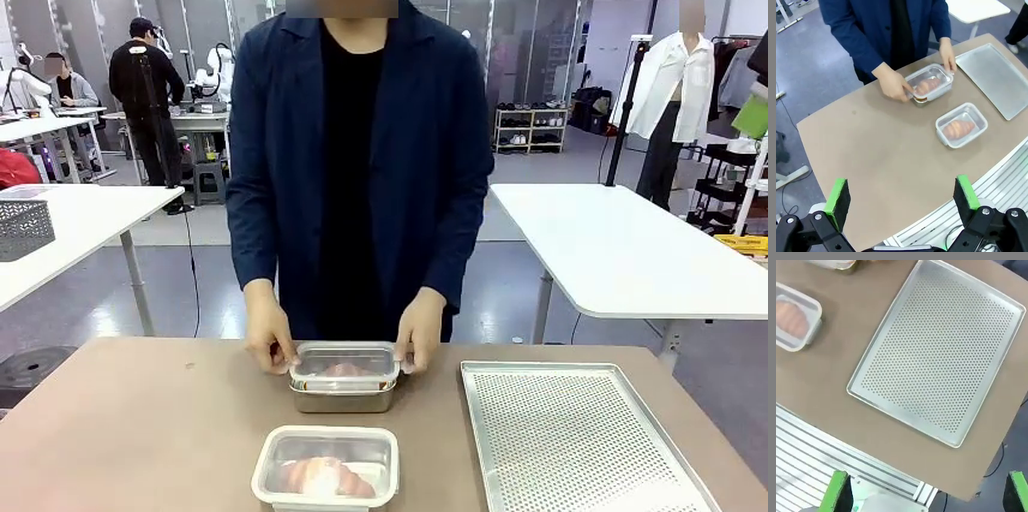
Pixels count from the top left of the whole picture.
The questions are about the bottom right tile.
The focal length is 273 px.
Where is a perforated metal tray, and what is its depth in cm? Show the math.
Location: (938, 345)
Opposite edges: (883, 320), (993, 379)
Size in the image = √((993 − 883)² + (379 − 320)²) = 125 px
Real size ≈ 30.7 cm
Distance from the camera = focal length × real size ÷ size in the image = 273 × 30.7 ÷ 125 = 67.0 cm
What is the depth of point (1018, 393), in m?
0.668
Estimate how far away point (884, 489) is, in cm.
77.6
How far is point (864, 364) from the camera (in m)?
0.639
